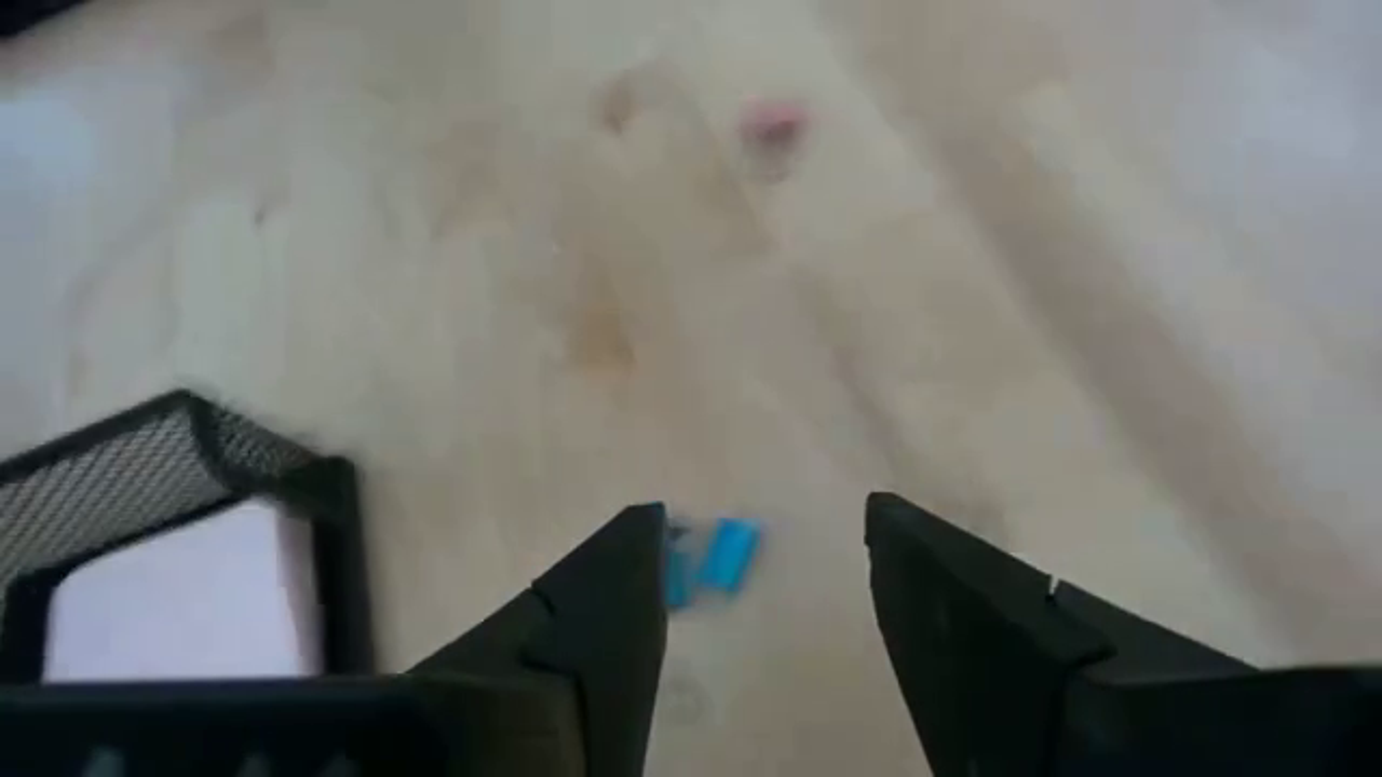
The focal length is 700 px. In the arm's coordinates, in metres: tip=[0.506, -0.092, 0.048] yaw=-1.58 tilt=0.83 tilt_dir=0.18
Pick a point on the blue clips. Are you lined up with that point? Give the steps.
Blue clips: pixel (713, 555)
Going straight down, the gripper lands at: (792, 586)
Gap right in the image ≈ -0.016 m
Gap up in the image ≈ 0.007 m
Image right, in the arm's axes = (cos(yaw), sin(yaw)) = (cos(-1.58), sin(-1.58)) = (-0.009, -1.000)
Image up, in the arm's axes = (-sin(yaw), cos(yaw)) = (1.000, -0.009)
Move = gap right * image right + gap up * image up = -0.016 * (-0.009, -1.000) + 0.007 * (1.000, -0.009) = (0.007, 0.016) m
New position = tip + move = (0.506, -0.092) + (0.007, 0.016) = (0.513, -0.076) m
Distance to move = sqrt(0.007^2 + 0.016^2) = 0.017 m
Lined up (within 0.02 m)? 0.017 < 0.02, so yes
